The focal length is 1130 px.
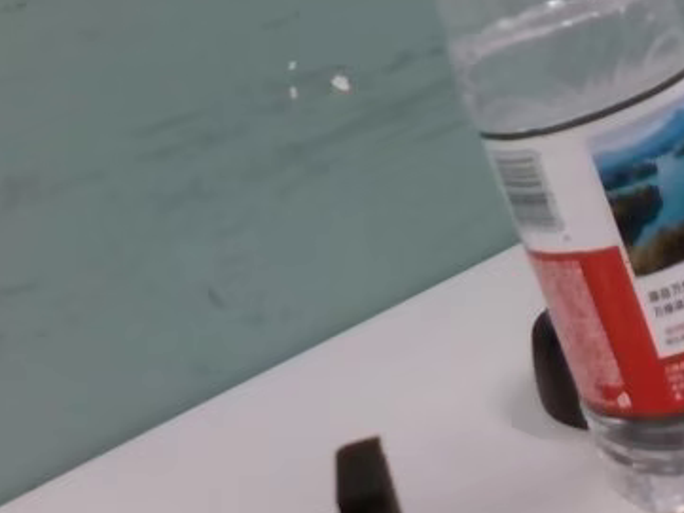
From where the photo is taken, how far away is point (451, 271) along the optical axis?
2.089ft

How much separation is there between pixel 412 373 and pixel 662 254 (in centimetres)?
23.1

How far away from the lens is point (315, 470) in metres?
0.47

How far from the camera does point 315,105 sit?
0.59 meters

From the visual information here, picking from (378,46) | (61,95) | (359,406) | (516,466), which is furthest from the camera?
(378,46)

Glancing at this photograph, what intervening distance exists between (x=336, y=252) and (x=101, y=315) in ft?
0.42

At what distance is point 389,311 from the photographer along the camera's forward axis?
61.8 cm

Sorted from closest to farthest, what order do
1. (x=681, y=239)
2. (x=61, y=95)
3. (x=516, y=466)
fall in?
1. (x=681, y=239)
2. (x=516, y=466)
3. (x=61, y=95)

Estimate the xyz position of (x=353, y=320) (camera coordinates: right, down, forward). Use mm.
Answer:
(6, 35, 619)

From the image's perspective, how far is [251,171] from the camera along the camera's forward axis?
58.7cm

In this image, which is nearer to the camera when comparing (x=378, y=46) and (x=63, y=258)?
(x=63, y=258)

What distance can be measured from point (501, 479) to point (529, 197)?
12.7 cm

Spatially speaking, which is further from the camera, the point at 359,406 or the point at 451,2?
the point at 359,406

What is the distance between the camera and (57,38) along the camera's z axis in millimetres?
544

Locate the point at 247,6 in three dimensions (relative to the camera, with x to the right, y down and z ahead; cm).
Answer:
(-4.8, -12.8, 57.5)

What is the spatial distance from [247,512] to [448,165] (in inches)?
9.82

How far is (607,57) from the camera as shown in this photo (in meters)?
0.30

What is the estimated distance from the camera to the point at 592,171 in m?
0.30

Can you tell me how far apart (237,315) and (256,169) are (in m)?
0.08

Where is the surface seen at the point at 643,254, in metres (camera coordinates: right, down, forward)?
(0.081, -0.001, 0.308)

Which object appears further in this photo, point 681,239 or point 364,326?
point 364,326

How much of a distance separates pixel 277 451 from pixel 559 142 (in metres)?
0.24

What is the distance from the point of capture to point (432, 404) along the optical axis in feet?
1.59
